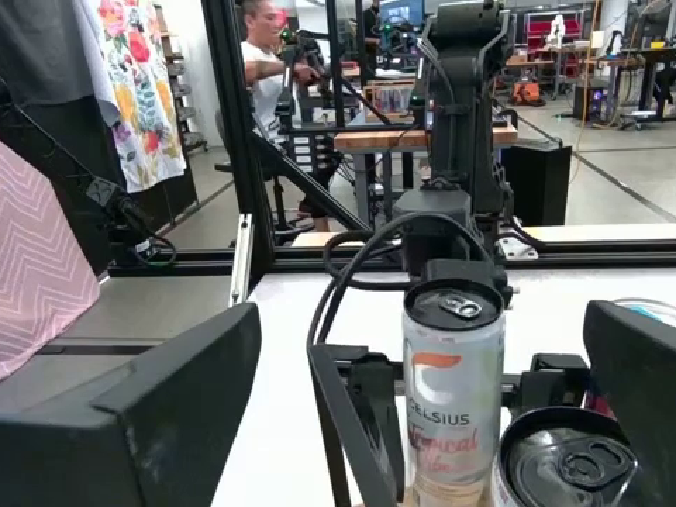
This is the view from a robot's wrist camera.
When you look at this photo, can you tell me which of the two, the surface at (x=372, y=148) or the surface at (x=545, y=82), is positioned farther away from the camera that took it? The surface at (x=545, y=82)
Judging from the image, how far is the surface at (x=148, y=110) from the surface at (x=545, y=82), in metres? 4.31 m
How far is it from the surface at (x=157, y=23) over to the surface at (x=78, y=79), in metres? 1.05 m
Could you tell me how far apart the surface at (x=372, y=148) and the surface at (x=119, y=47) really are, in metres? 2.57 m
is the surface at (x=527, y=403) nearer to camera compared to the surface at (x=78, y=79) Yes
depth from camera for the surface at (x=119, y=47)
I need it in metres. 3.59 m
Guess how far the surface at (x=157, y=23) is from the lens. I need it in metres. 3.99 m
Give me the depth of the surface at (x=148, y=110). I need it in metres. 3.83 m
